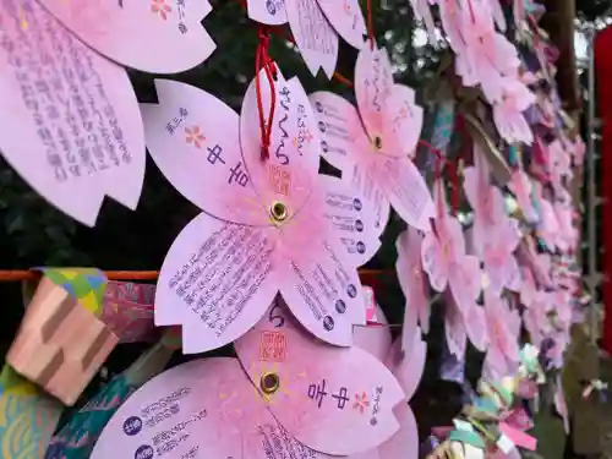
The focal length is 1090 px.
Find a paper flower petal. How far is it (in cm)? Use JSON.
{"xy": [201, 152], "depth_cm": 46.5}
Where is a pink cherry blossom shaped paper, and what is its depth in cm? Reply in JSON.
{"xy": [247, 224], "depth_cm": 48.3}
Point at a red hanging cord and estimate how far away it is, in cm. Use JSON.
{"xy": [271, 77], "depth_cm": 49.8}
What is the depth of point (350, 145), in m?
0.580
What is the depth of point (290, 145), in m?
0.510
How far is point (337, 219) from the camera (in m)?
0.545
